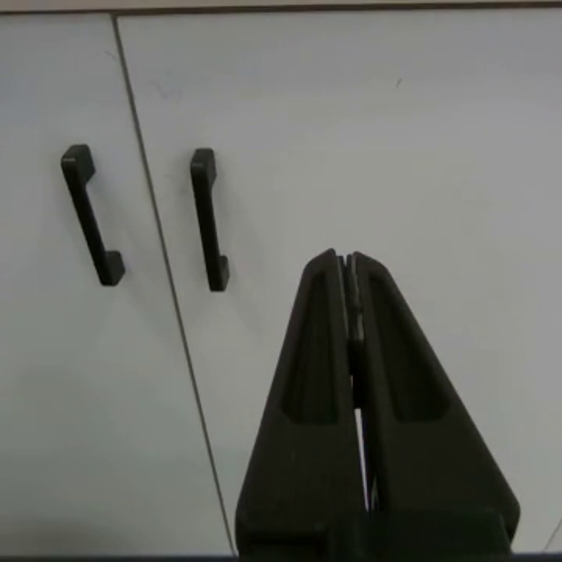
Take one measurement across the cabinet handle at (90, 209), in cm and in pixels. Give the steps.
Real size ≈ 9.9 cm
Opposite edges: (72, 147), (113, 285)
Size in pixels = √((113 - 72)² + (285 - 147)²) = 144 px
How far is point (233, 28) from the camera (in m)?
0.280
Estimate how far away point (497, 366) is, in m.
0.453
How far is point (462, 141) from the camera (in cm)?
31.9
